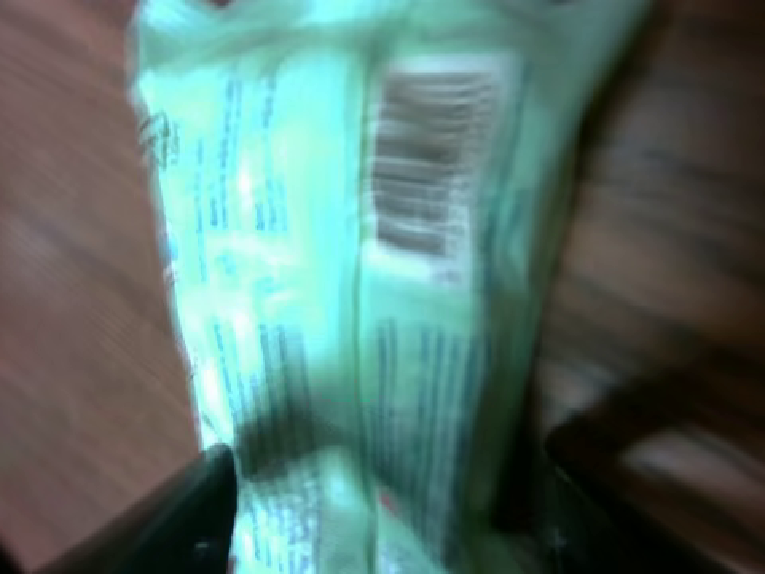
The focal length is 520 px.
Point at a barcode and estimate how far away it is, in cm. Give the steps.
Position in the image: (437, 114)
Opposite edges: (409, 258), (447, 57)
Size in the image = √((447 - 409)² + (258 - 57)²) = 205 px
Actual size ≈ 2.9 cm
Depth = focal length × actual size / size in the image = 520 × 2.9 / 205 = 7.4 cm
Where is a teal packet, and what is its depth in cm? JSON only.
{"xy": [362, 121], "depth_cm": 7.7}
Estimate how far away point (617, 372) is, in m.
0.083
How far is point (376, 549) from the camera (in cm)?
9.6
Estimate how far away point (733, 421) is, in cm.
7.6
